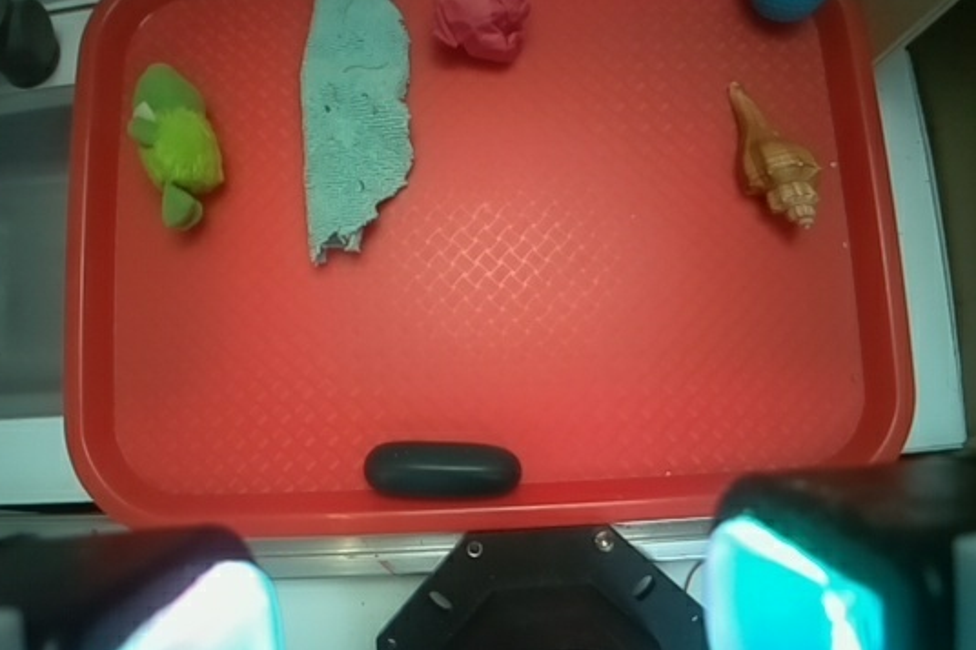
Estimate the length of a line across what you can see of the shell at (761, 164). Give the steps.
Real size ≈ 2.7 cm
Edge pixels: (744, 183), (785, 139)
Size in pixels = √((785 - 744)² + (183 - 139)²) = 60 px
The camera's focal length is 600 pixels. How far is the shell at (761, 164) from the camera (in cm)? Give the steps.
Depth = focal length · real size / size in pixels = 600 · 2.7 / 60 = 27.0 cm
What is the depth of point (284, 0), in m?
0.312
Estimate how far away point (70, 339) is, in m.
0.281
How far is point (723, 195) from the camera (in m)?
0.306
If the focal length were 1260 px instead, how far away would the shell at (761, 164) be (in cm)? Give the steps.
Depth = focal length · real size / size in pixels = 1260 · 2.7 / 60 = 56.7 cm
